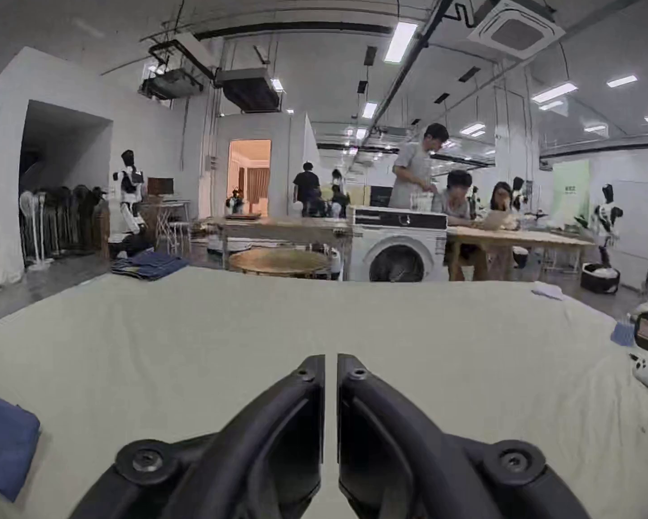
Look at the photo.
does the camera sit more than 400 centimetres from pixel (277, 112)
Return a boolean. true
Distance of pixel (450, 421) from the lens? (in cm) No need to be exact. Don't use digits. thirty-one centimetres
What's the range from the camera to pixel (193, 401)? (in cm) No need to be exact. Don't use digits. thirty-three centimetres
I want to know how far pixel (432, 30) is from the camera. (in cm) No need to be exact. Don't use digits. two hundred fifty-four centimetres
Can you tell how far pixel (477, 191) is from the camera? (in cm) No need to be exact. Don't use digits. six hundred eleven centimetres
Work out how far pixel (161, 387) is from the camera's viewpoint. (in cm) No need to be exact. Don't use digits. thirty-four centimetres
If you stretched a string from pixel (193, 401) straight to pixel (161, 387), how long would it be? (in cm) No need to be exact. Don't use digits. seven centimetres
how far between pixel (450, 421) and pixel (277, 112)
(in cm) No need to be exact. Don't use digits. six hundred eighty-four centimetres
